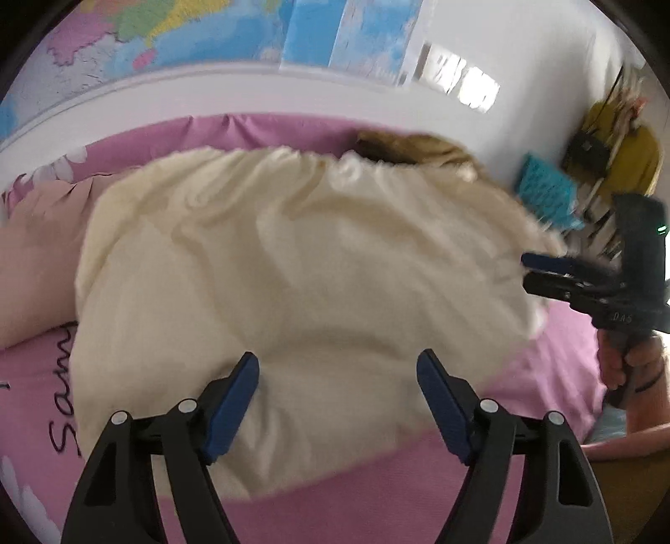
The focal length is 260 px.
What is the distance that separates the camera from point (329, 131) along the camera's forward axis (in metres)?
0.357

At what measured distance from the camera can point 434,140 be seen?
439 mm

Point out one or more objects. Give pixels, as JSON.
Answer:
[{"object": "bed", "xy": [377, 494]}]

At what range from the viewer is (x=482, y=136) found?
0.487 metres

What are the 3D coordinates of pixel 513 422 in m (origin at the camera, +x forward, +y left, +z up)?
(0.057, -0.054, -0.042)

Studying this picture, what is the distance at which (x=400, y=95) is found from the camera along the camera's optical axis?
355 millimetres

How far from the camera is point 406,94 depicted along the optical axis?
14.01 inches

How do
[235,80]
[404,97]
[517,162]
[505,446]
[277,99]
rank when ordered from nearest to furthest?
[505,446], [235,80], [277,99], [404,97], [517,162]

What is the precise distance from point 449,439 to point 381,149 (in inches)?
15.83

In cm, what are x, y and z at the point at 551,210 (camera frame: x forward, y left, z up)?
(59.2, -69.4, 24.7)

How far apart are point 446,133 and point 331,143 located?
28.0cm

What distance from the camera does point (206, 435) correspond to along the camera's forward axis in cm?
5.9

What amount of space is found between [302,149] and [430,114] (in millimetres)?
275

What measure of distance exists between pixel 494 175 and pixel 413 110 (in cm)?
40.0

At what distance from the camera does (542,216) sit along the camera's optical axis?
25.01 inches

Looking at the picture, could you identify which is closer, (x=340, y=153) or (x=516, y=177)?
(x=340, y=153)

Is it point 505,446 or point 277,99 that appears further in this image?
point 277,99

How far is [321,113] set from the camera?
0.340 metres
